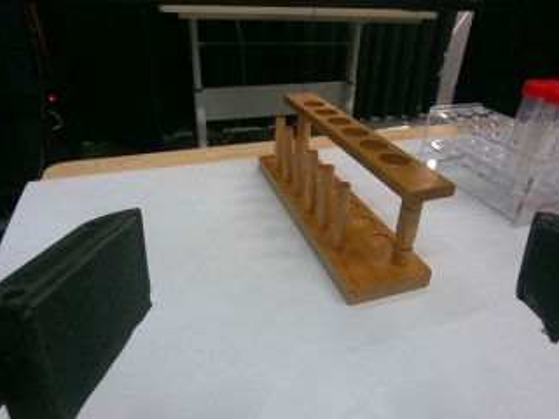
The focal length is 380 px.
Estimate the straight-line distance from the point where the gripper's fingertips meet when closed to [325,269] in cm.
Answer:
18.7

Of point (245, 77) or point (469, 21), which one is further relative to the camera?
point (469, 21)

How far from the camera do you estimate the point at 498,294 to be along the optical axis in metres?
0.275

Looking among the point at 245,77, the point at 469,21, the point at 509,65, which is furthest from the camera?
the point at 469,21

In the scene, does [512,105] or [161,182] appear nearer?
[161,182]

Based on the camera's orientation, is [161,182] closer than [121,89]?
Yes

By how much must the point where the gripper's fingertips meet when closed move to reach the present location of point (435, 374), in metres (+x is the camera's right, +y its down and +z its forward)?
(0.077, 0.089, 0.104)

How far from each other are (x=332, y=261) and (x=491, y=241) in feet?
0.530

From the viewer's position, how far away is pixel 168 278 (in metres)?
0.286

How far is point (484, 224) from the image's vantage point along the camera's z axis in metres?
0.359

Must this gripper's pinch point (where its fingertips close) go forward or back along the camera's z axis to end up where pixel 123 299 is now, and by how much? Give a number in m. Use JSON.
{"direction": "back", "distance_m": 0.035}

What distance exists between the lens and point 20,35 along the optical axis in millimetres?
1145

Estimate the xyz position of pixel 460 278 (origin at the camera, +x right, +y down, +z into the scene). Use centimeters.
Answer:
(14.2, 5.4, 29.0)

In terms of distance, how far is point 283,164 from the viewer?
1.246 ft

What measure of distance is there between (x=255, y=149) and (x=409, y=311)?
0.361m

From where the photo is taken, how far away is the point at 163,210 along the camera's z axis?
37.1 centimetres

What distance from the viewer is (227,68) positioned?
2023mm

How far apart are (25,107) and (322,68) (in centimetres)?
154.5

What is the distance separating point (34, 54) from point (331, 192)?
4.529ft

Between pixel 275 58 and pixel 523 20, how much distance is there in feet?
3.906

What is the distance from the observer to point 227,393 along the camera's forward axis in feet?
0.678

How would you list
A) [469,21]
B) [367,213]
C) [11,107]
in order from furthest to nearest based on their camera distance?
1. [469,21]
2. [11,107]
3. [367,213]

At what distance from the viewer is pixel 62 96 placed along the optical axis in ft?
6.029

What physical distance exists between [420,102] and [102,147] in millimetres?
2051

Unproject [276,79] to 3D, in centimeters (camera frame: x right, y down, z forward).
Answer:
(-1.3, -73.4, 214.3)

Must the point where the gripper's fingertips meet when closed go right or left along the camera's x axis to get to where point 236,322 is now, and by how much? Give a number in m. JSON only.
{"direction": "left", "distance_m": 0.043}

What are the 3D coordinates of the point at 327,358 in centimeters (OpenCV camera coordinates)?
(2.9, 9.0, 22.7)
